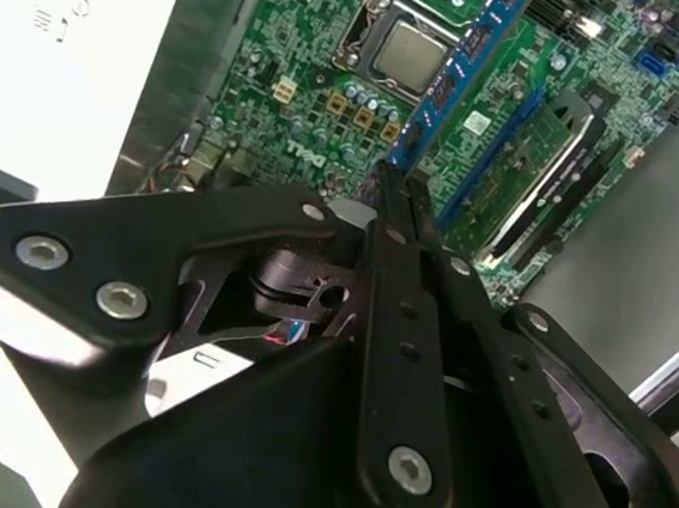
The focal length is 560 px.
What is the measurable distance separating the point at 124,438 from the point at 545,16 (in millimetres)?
309

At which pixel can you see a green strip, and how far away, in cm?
(533, 168), 28.0 cm

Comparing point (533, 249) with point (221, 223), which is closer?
point (221, 223)

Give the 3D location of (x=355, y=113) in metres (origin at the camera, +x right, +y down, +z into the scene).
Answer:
(0.010, -0.084, 0.332)

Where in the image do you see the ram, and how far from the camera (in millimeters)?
(476, 45), 172 millimeters

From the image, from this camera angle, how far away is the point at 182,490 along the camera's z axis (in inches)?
2.37

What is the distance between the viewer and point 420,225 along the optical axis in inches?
5.64

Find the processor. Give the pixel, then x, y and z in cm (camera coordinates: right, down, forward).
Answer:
(406, 45), at (3.7, -11.6, 30.6)

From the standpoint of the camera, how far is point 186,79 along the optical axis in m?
0.258

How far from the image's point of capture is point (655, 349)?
0.254m

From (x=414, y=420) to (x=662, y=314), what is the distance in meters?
0.240

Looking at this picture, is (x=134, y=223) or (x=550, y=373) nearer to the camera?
(x=134, y=223)

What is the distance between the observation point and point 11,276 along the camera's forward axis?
0.071 m

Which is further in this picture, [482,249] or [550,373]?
[482,249]

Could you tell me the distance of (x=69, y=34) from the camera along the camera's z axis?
0.596 ft

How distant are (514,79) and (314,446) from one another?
11.62 inches

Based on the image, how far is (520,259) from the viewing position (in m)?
0.378

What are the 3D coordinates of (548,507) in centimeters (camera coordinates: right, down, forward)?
(2.6, 3.2, 7.0)

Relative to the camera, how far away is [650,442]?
0.098 m

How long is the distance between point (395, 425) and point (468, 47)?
0.456 feet
